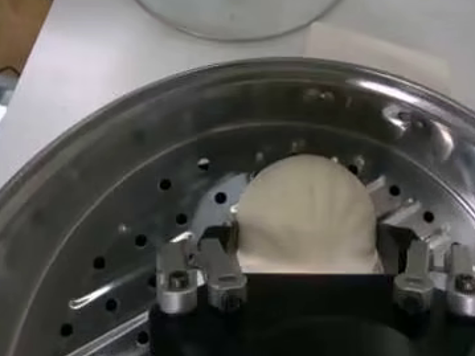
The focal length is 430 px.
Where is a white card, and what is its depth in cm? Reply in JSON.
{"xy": [373, 54], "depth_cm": 44.4}
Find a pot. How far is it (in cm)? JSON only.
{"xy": [123, 170], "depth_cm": 23.8}
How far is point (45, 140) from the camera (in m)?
0.405
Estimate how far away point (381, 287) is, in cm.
15.9
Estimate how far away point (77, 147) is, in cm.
18.5
